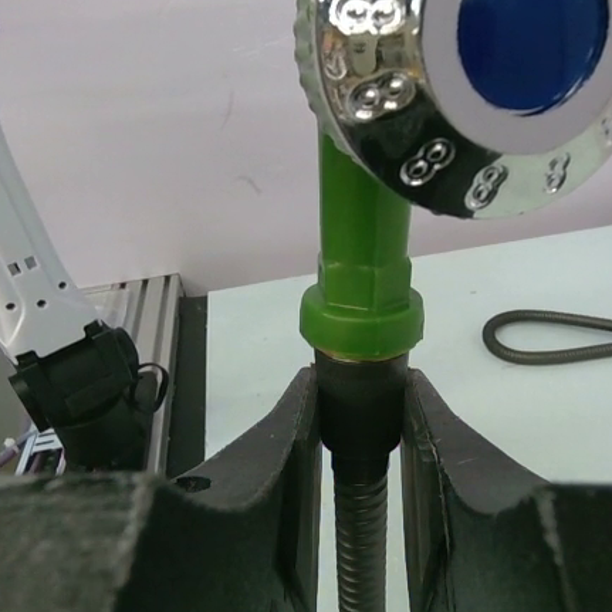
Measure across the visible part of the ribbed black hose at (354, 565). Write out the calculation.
Real size ≈ 1.2 cm
Opposite edges: (337, 565), (385, 565)
Size in pixels = 385 - 337 = 48 px
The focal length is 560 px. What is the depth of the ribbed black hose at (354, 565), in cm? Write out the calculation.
Depth = focal length * real size / size in pixels = 560 * 1.2 / 48 = 14.0 cm
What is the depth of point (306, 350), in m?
0.620
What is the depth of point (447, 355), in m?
0.597
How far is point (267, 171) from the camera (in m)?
0.710
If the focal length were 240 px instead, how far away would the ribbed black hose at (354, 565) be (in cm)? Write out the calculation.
Depth = focal length * real size / size in pixels = 240 * 1.2 / 48 = 6.0 cm
